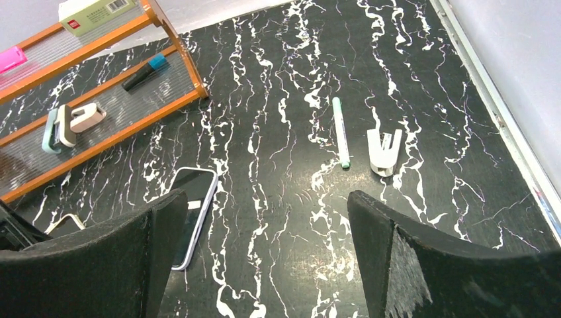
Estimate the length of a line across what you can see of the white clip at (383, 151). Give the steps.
Physical span: about 5.8 cm
Edge pixels: (383, 176), (384, 133)
Apparent span = sqrt((384 - 383)^2 + (176 - 133)^2) = 43 px
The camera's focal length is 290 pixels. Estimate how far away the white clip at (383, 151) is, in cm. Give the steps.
Distance = focal length * physical span / apparent span = 290 * 5.8 / 43 = 39.1 cm
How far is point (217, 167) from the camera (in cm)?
46.0
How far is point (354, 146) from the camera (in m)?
0.415
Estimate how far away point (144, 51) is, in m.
0.678
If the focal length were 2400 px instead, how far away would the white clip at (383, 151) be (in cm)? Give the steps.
Distance = focal length * physical span / apparent span = 2400 * 5.8 / 43 = 323.7 cm
